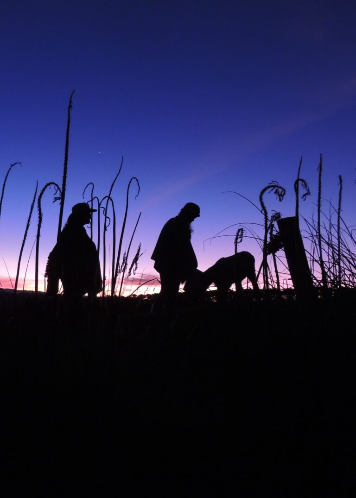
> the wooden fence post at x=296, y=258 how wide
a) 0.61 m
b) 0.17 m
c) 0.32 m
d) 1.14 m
b
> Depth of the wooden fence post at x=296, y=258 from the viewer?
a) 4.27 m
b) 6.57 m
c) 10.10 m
a
